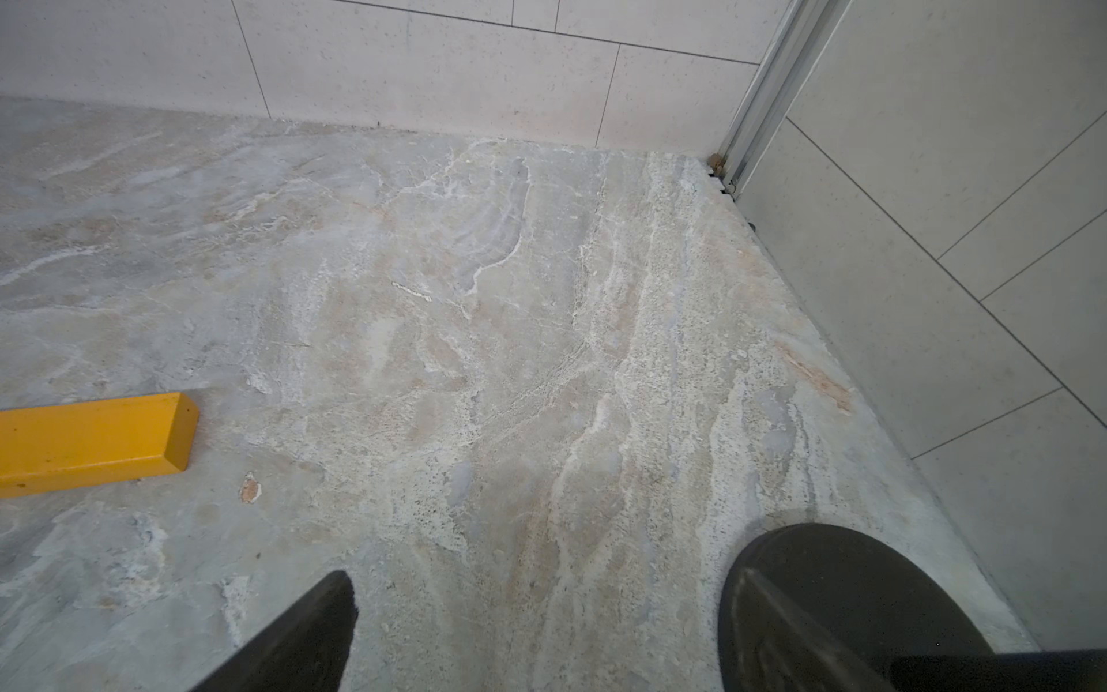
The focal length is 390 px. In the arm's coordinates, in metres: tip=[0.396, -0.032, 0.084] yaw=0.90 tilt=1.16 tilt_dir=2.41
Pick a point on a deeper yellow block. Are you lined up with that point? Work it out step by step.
Deeper yellow block: at (90, 443)
Spot straight below the gripper: (511, 634)
Offset right in the image ~ -0.171 m
Offset up in the image ~ 0.052 m
Image right, in the arm's axes = (cos(yaw), sin(yaw)) = (cos(0.90), sin(0.90)) = (0.622, 0.783)
Image up, in the arm's axes = (-sin(yaw), cos(yaw)) = (-0.783, 0.622)
Move = offset right * image right + offset up * image up = -0.171 * (0.622, 0.783) + 0.052 * (-0.783, 0.622) = (-0.147, -0.102) m
Target = tip + move = (0.396, -0.032) + (-0.147, -0.102) = (0.249, -0.134) m
Distance to move = sqrt((-0.147)**2 + (-0.102)**2) = 0.179 m
Lined up (within 0.02 m)? 0.179 >= 0.02, so no
